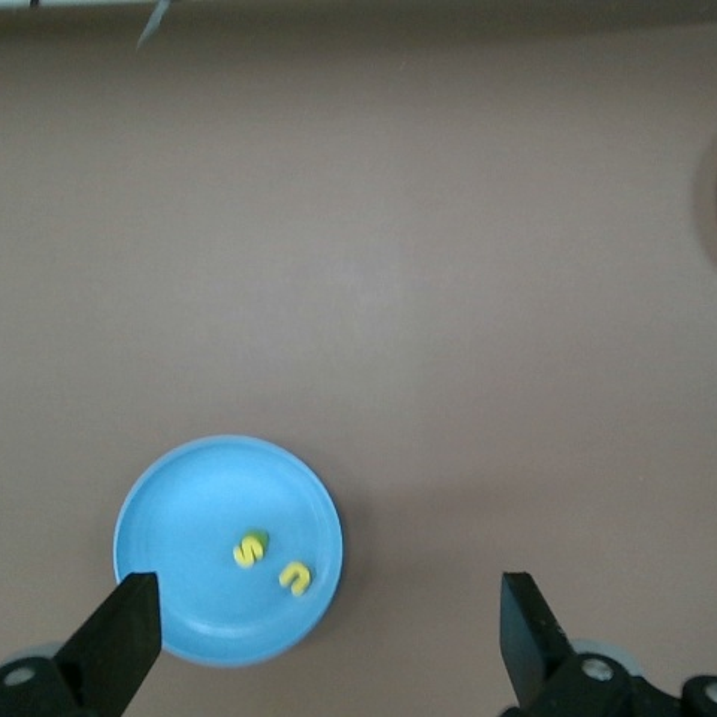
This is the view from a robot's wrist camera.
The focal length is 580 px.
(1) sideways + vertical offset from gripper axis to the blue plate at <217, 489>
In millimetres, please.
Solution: left 128 mm, down 82 mm
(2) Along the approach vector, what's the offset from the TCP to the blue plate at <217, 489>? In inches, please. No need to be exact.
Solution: 14 in
